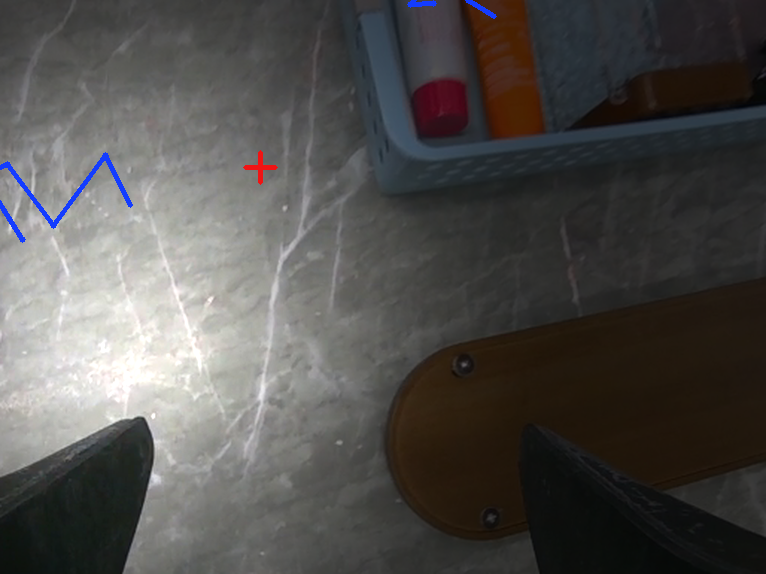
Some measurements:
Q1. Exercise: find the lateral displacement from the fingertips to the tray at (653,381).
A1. 6.4 inches to the right.

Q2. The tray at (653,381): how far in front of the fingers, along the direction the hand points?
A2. 5.2 inches.

